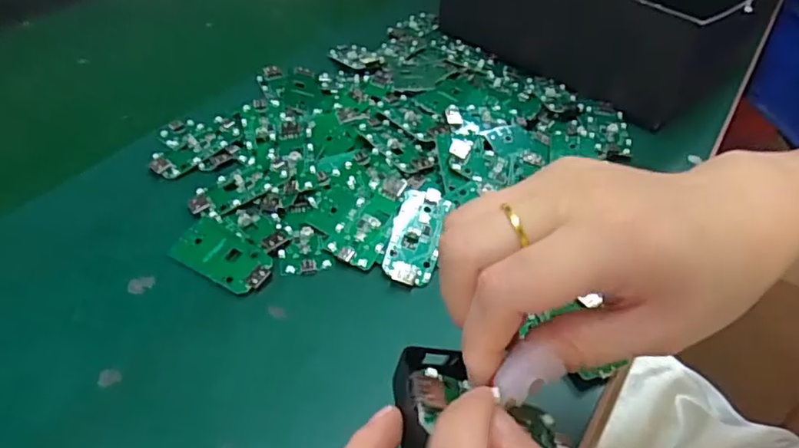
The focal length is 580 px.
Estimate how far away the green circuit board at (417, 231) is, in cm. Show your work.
Endpoints: (431, 188), (402, 284)
Real span ≈ 6.0 cm
Span in the image = √((431 − 402)² + (284 − 188)²) = 100 px
Depth = focal length × real span ÷ span in the image = 580 × 6.0 ÷ 100 = 34.8 cm
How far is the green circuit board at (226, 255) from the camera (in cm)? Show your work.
Endpoints: (184, 233), (265, 281)
Real span ≈ 5.5 cm
Span in the image = √((265 − 184)² + (281 − 233)²) = 94 px
Depth = focal length × real span ÷ span in the image = 580 × 5.5 ÷ 94 = 33.9 cm
